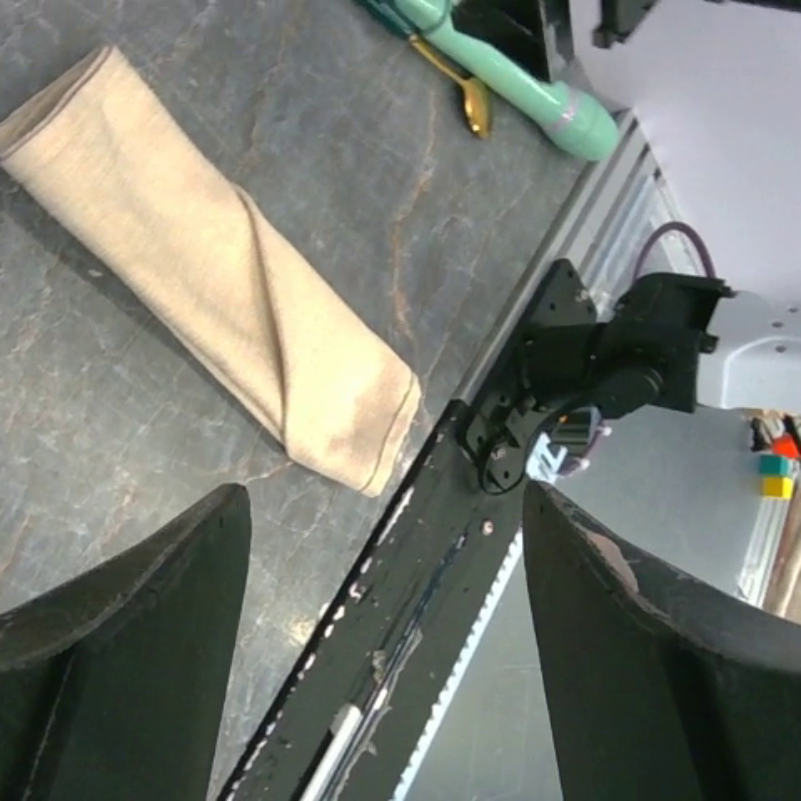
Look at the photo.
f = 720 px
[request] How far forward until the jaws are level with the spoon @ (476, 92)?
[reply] about 42.2 cm
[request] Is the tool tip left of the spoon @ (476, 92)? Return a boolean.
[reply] true
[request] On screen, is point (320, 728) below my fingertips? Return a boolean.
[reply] true
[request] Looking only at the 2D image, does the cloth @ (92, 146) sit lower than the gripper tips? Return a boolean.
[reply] false
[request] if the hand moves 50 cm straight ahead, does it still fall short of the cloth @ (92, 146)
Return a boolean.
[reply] false
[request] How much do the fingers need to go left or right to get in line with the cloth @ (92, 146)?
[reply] left 12.5 cm
